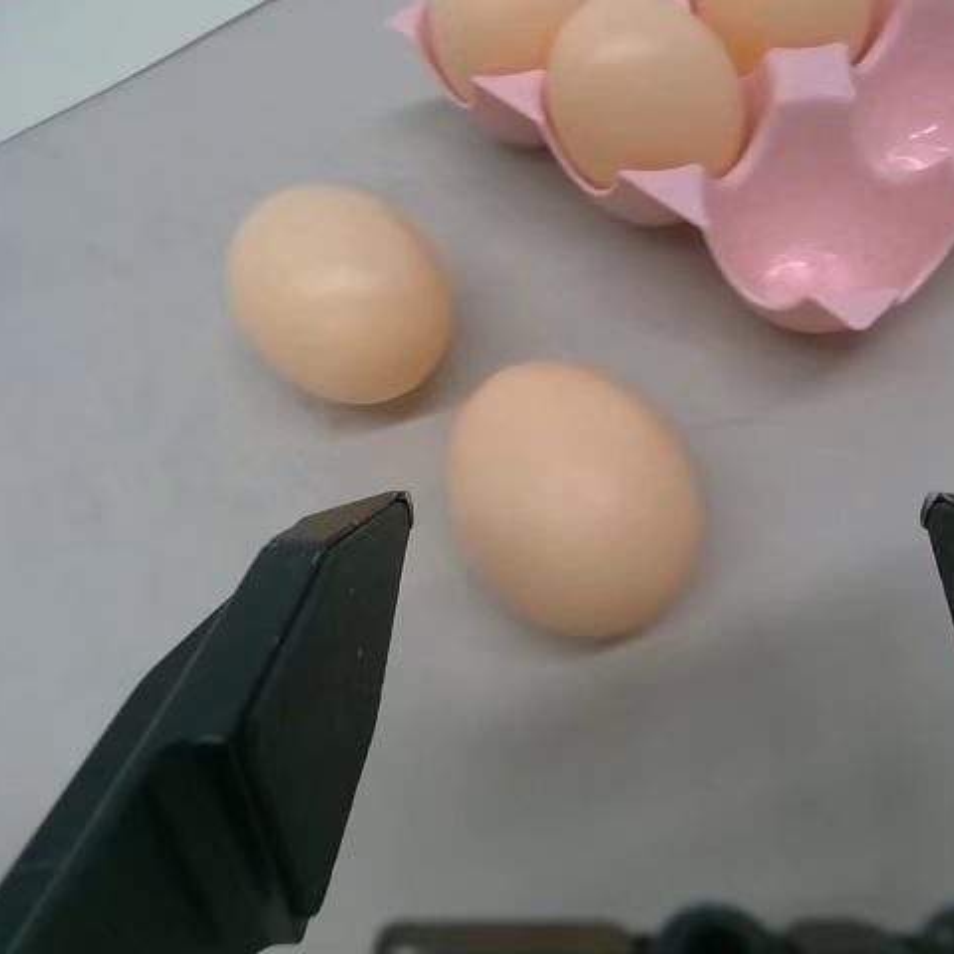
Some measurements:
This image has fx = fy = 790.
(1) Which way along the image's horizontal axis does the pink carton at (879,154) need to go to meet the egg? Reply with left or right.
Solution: left
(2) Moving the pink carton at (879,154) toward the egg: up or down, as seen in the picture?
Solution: down
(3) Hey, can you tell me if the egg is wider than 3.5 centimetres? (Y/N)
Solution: Y.
